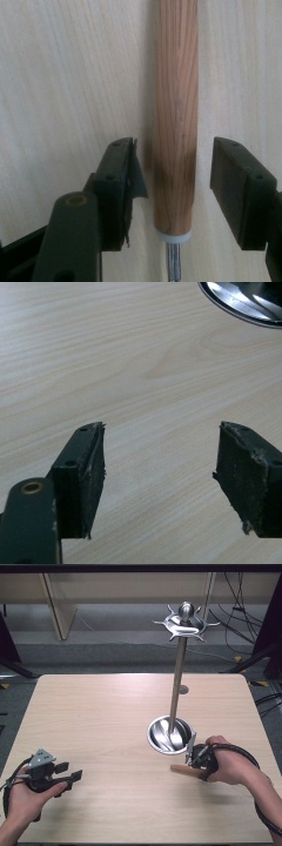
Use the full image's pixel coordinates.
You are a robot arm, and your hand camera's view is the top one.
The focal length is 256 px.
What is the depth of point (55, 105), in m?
0.117
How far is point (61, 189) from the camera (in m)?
0.128
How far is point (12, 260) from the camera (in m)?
0.061
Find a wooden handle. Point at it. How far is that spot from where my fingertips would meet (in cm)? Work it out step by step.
Where the fingertips would meet: pixel (170, 155), depth ≈ 11.2 cm
Wooden handle: pixel (174, 110), depth ≈ 9.0 cm
Forward = object depth − fingertip depth = 9.0 − 11.2 = -2.2 cm
Right of the fingertips ≈ 0.0 cm
Down from the fingertips ≈ -1.7 cm
Straight-line distance = √(forward² + right² + down²) = √((-2.2)² + 0.0² + (-1.7)²) = 2.8 cm
